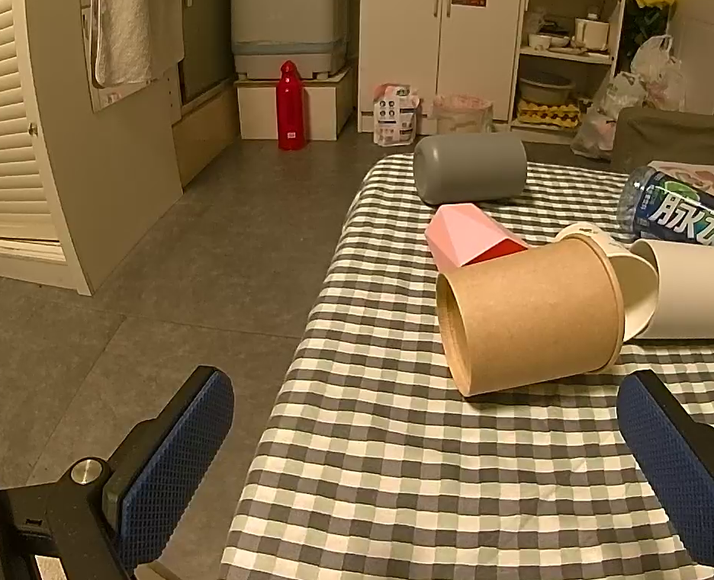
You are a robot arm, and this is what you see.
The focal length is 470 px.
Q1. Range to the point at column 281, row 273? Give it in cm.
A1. 121.3 cm

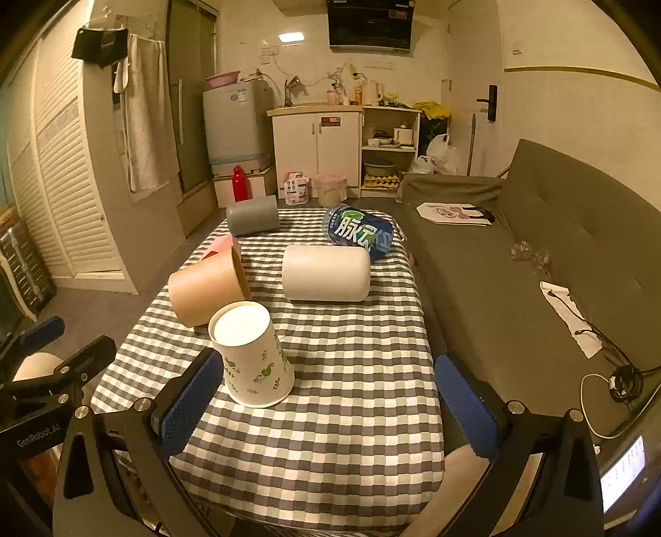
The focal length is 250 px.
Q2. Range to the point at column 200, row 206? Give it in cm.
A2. 177.3 cm

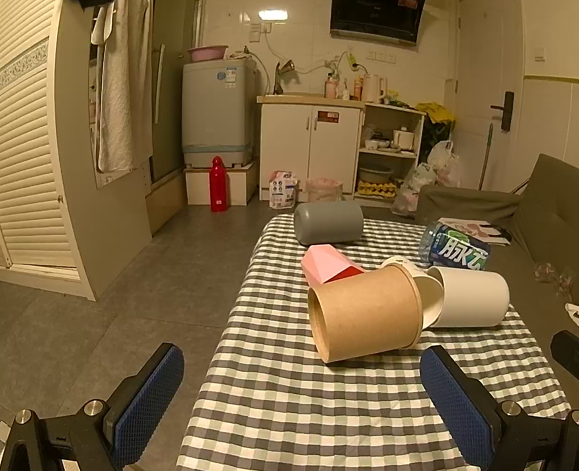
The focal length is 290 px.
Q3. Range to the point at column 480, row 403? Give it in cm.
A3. 5.9 cm

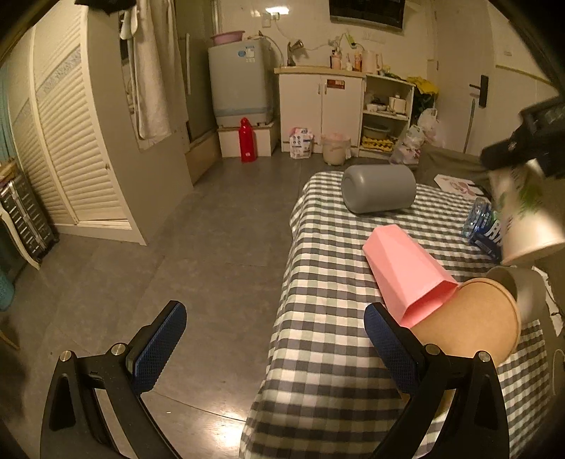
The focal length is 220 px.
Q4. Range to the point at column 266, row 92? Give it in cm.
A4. 142.8 cm

